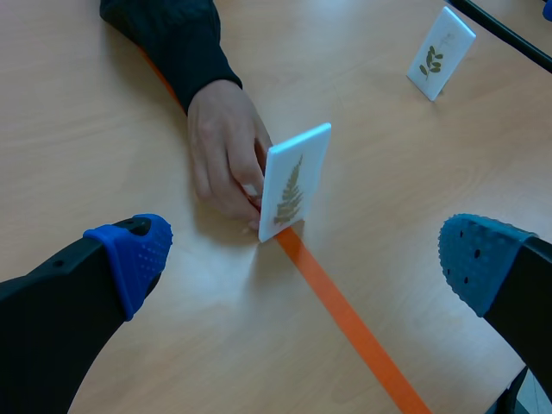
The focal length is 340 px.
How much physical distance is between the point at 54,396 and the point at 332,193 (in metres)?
0.306

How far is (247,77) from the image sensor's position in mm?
425

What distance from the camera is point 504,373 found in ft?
0.922

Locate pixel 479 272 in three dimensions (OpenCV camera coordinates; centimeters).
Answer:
(5.5, 1.6, 9.2)

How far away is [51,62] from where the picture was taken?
0.386 meters

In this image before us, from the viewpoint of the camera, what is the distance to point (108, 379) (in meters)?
0.235

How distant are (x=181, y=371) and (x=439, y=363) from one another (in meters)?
0.206

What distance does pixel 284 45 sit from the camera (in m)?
0.475

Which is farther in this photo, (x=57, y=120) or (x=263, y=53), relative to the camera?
(x=263, y=53)

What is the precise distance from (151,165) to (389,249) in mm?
247

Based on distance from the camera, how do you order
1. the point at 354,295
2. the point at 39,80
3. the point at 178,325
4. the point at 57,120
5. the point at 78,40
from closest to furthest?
the point at 178,325, the point at 354,295, the point at 57,120, the point at 39,80, the point at 78,40

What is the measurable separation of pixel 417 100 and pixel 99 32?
424mm

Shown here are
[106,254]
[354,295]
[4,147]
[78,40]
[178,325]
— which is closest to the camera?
[106,254]

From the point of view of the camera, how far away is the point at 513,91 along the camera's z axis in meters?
0.509

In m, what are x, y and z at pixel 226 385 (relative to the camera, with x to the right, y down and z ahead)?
(-0.038, 0.125, 0.244)

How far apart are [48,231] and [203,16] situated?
258mm

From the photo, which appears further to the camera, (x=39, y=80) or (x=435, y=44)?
(x=435, y=44)

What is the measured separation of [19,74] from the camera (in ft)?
1.210

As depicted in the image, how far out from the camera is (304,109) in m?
0.412

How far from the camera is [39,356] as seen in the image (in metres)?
0.065

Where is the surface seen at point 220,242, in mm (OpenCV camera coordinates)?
(-52, 25, 302)

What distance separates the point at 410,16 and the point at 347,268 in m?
0.502

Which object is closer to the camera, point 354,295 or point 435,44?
point 354,295
